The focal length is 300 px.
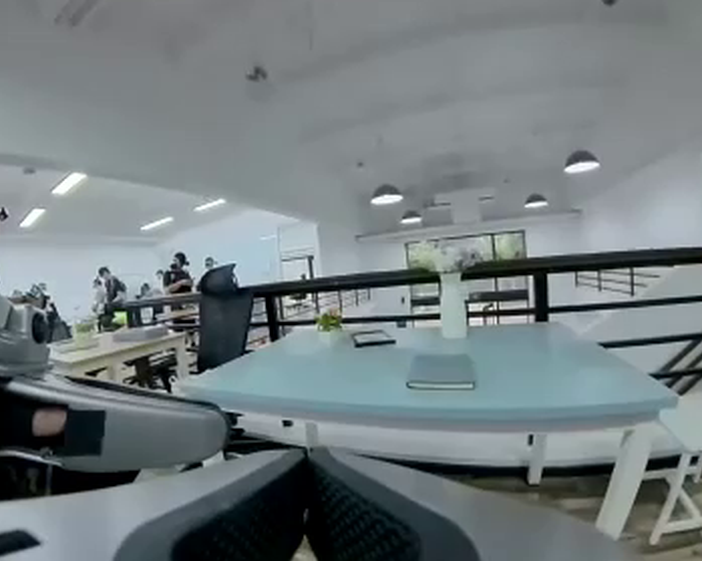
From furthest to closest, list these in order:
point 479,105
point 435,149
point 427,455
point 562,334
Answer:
point 435,149, point 479,105, point 427,455, point 562,334

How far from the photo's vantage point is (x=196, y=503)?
0.053 m

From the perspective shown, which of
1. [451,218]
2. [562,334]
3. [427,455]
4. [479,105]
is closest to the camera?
[562,334]

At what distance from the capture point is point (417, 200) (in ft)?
22.605

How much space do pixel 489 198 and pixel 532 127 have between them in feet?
6.224

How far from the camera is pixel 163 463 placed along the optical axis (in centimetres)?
11.0

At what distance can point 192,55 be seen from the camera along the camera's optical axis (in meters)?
2.610

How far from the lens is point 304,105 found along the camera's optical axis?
13.000 ft

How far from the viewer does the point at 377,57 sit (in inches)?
128.99

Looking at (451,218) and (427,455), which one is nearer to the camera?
(427,455)

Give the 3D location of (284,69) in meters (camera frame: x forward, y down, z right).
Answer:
(3.220, -2.539, -0.730)

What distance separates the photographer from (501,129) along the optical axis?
190.14 inches

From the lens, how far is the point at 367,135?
4911 millimetres

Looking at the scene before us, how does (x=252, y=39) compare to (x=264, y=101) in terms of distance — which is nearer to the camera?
(x=252, y=39)

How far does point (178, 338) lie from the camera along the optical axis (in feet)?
5.959

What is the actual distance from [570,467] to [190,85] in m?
4.384

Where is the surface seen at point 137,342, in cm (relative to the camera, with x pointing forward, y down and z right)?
(163.4, 38.5, -135.1)

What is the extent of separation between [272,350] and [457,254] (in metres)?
0.763

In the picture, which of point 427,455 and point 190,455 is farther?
point 427,455

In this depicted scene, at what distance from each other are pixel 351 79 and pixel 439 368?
403.9 centimetres

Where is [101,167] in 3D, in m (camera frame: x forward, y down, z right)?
(2.101, -1.043, -2.153)

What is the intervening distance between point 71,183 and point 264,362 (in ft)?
15.229

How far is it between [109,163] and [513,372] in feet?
10.485
